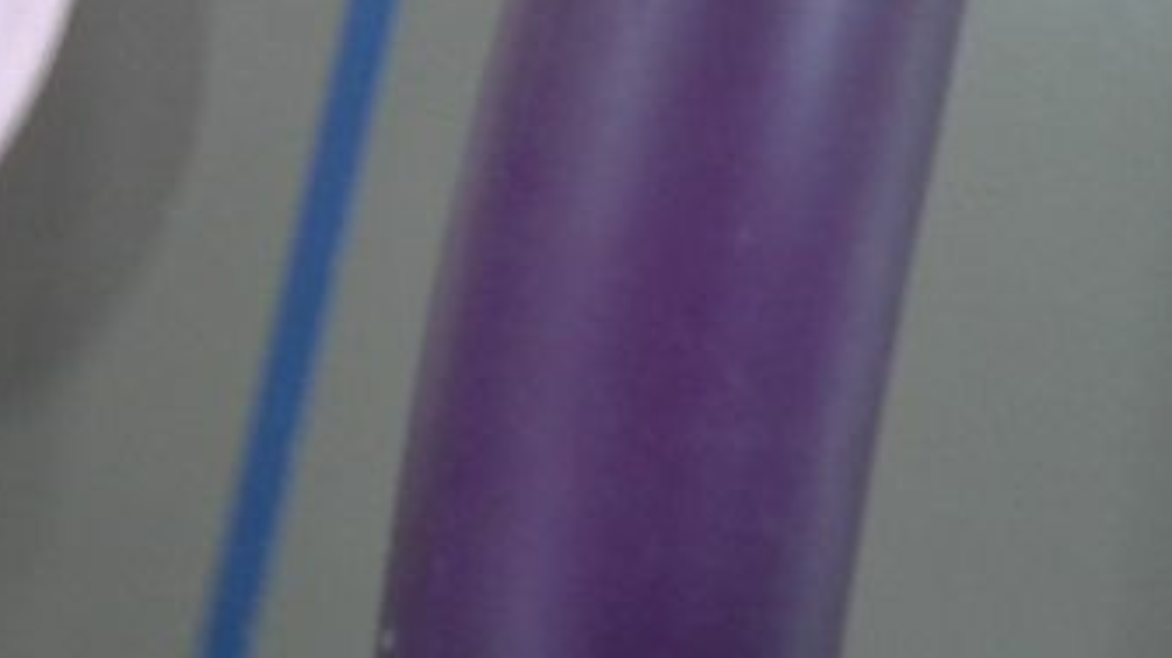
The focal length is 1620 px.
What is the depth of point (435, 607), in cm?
9.4
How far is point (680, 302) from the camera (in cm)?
8.8
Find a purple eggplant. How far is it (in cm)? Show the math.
Pixel: (718, 78)
Edge pixels: (447, 274), (891, 354)
Size in pixels = sqrt((891 - 447)**2 + (354 - 274)**2) = 451 px
Real size ~ 2.6 cm
Depth = focal length * real size / size in pixels = 1620 * 2.6 / 451 = 9.3 cm
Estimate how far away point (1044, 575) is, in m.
0.33
